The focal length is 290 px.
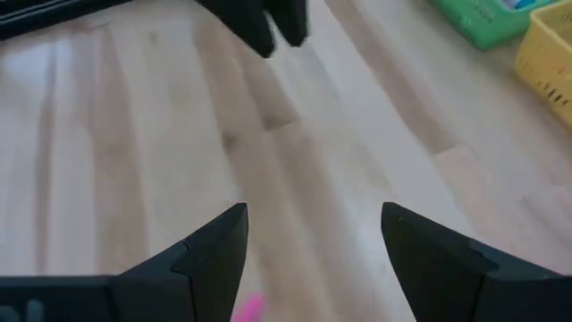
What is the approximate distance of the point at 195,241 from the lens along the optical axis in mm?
74

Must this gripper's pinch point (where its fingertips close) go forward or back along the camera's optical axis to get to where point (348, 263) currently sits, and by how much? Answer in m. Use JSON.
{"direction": "forward", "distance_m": 0.123}

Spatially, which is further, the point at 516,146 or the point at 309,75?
the point at 309,75

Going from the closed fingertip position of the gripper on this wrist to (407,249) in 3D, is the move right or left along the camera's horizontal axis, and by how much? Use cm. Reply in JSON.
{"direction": "right", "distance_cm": 2.5}

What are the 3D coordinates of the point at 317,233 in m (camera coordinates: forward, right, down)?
(0.245, 0.026, 0.059)

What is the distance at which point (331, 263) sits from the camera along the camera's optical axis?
0.233 metres

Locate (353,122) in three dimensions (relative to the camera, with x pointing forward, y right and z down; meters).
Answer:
(0.289, 0.067, -0.041)

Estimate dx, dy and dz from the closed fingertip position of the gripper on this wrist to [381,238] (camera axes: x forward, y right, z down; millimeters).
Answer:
(128, 67, 43)

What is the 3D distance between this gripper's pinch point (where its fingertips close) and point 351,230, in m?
0.146

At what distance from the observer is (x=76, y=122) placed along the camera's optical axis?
0.324m

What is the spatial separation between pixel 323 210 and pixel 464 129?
0.157 m

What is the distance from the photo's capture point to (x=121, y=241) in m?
0.258

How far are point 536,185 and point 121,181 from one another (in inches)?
14.87

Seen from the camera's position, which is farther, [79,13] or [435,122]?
[79,13]

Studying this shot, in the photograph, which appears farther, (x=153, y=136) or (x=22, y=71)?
(x=22, y=71)

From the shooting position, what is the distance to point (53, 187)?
11.39 inches

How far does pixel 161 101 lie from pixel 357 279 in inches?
10.72

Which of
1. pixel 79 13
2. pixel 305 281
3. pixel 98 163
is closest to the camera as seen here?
pixel 305 281

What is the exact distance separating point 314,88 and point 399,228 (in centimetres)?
24.4

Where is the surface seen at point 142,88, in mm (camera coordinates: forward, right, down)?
(336, -168, -87)

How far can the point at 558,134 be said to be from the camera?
26.2 cm

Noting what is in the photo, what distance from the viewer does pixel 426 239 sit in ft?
0.250

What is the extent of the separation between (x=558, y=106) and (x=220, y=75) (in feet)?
1.109

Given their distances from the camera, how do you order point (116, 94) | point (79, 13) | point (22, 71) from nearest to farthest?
point (116, 94) → point (22, 71) → point (79, 13)

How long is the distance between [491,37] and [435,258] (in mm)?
321

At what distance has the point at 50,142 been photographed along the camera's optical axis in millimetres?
314

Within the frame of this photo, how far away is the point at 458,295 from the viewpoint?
0.065 metres
